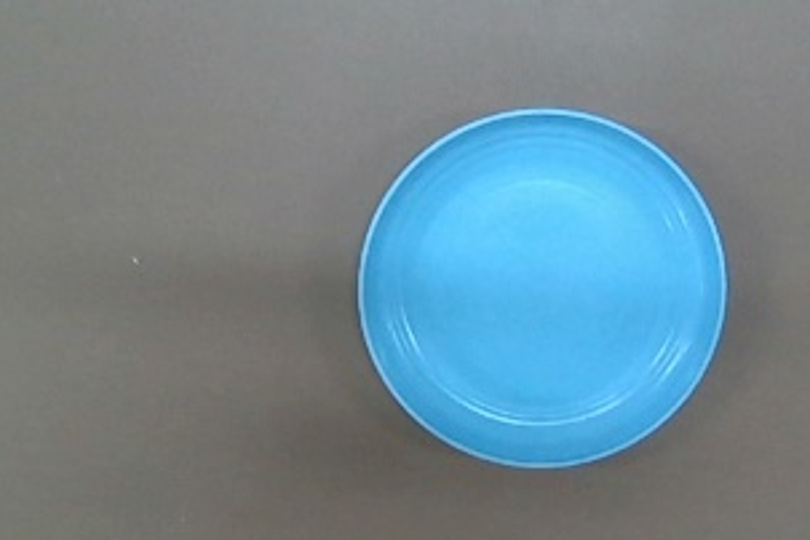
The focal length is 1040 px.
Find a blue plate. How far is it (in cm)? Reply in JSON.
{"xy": [541, 257], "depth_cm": 56.8}
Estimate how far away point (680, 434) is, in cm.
59.6
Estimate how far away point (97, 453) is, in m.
0.60
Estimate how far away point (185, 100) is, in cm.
55.7
